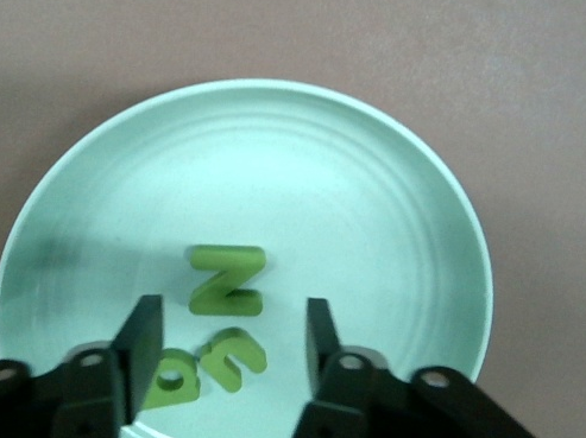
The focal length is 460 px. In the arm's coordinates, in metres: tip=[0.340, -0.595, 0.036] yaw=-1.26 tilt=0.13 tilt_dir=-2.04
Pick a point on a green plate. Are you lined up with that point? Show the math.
Green plate: at (295, 170)
Where the gripper would land: (231, 295)
Offset right in the picture ≈ 0.028 m
Offset up in the picture ≈ 0.052 m
Picture right, in the arm's axes = (cos(yaw), sin(yaw)) = (cos(-1.26), sin(-1.26)) = (0.306, -0.952)
Picture up, in the arm's axes = (-sin(yaw), cos(yaw)) = (0.952, 0.306)
Move = offset right × picture right + offset up × picture up = 0.028 × (0.306, -0.952) + 0.052 × (0.952, 0.306) = (0.058, -0.011) m
Goal = tip + move = (0.340, -0.595) + (0.058, -0.011) = (0.398, -0.606) m
Distance to move = √(0.058² + (-0.011)²) = 0.059 m
Lined up (within 0.02 m)? 0.059 ≥ 0.02, so no
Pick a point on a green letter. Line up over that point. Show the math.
Green letter: at (218, 297)
Where the gripper would land: (231, 295)
Offset right in the picture ≈ -0.005 m
Offset up in the picture ≈ 0.000 m
Picture right, in the arm's axes = (cos(yaw), sin(yaw)) = (cos(-1.26), sin(-1.26)) = (0.306, -0.952)
Picture up, in the arm's axes = (-sin(yaw), cos(yaw)) = (0.952, 0.306)
Move = offset right × picture right + offset up × picture up = -0.005 × (0.306, -0.952) + 0.000 × (0.952, 0.306) = (-0.002, 0.005) m
Goal = tip + move = (0.340, -0.595) + (-0.002, 0.005) = (0.338, -0.590) m
Distance to move = √((-0.002)² + 0.005²) = 0.005 m
Lined up before the move (within 0.02 m)? 0.005 < 0.02, so yes
